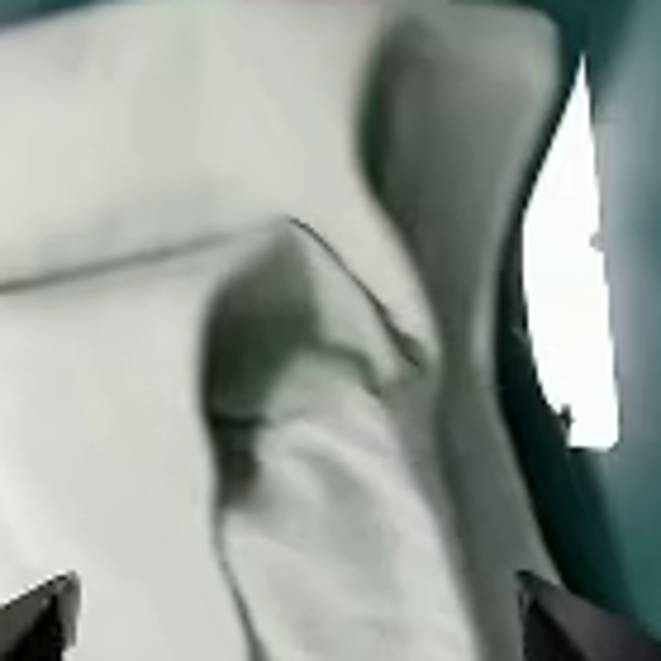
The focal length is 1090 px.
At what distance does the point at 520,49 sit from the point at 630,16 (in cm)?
2.1

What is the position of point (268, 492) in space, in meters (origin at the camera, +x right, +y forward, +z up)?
(-0.016, 0.273, -0.041)

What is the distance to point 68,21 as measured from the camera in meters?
0.273

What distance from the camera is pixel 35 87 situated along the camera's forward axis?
28.4 centimetres

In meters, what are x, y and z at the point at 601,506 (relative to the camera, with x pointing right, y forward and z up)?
(0.062, 0.254, -0.041)

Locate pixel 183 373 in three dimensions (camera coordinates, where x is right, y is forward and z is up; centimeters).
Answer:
(-3.6, 26.7, -1.0)

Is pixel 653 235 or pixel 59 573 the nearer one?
pixel 653 235

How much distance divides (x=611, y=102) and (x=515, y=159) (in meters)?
0.022

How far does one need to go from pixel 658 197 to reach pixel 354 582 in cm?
11.4

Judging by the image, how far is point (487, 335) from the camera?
24.9cm

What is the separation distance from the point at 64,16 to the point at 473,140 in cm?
11.1

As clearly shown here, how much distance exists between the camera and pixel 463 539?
251 mm

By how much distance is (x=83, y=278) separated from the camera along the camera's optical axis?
29.5cm

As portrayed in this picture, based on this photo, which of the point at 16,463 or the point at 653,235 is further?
the point at 16,463

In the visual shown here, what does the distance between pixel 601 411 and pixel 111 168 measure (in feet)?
0.437

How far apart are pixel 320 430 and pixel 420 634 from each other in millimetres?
55

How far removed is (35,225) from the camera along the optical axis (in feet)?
0.981

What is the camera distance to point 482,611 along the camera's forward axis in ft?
0.834

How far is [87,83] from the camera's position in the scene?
0.274 meters

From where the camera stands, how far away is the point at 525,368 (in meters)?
0.252
